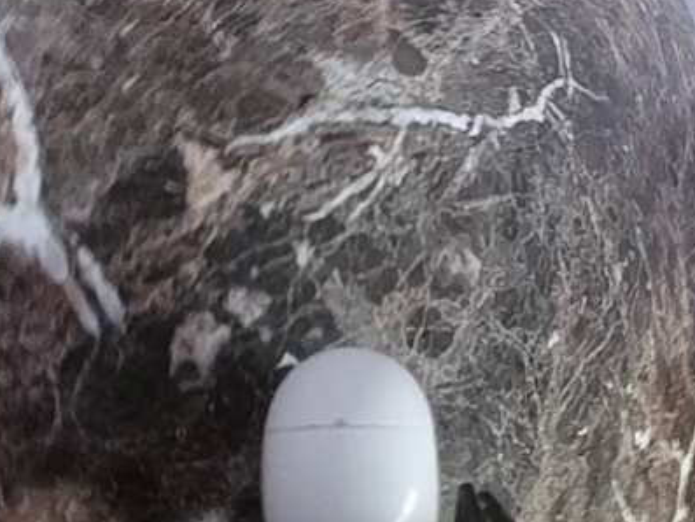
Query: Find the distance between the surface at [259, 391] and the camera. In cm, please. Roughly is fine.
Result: 13cm.
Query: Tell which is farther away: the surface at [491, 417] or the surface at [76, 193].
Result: The surface at [491, 417].
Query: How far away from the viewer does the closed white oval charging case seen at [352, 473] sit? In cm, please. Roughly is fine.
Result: 9cm.
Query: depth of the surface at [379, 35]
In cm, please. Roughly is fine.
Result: 17cm.
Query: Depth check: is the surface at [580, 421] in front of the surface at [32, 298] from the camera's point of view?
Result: No.
